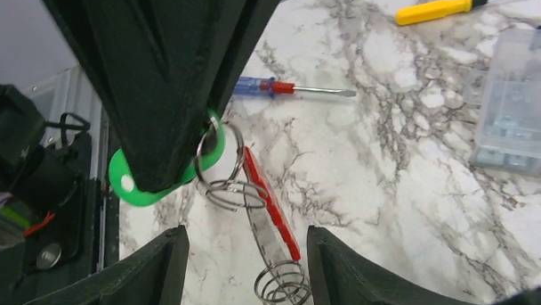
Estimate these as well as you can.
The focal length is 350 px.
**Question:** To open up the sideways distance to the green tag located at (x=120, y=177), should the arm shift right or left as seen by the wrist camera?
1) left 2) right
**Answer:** 2)

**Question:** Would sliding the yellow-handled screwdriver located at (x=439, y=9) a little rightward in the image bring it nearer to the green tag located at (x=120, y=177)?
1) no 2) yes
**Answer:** 1)

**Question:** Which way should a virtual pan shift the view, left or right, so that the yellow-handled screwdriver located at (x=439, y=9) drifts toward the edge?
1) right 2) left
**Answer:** 2)

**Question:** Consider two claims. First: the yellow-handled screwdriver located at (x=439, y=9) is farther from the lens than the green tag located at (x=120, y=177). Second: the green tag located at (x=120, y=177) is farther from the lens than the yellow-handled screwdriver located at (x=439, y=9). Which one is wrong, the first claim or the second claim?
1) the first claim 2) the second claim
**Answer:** 2)

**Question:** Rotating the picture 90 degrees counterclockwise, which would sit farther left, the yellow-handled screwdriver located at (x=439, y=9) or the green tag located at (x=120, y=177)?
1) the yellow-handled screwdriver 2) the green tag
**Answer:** 1)

